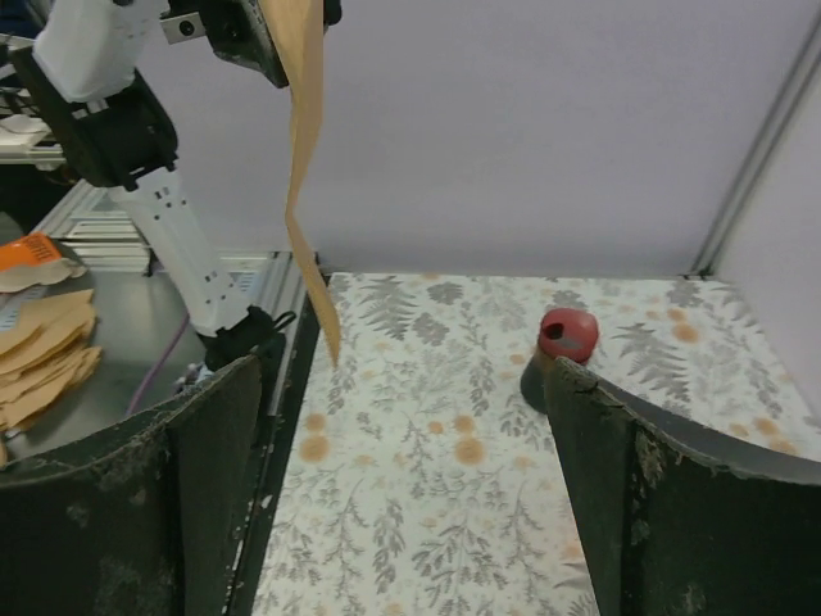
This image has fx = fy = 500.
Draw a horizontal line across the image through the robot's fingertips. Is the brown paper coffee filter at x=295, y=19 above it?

yes

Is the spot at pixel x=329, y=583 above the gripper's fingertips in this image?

no

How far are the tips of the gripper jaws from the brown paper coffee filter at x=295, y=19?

approximately 117 millimetres

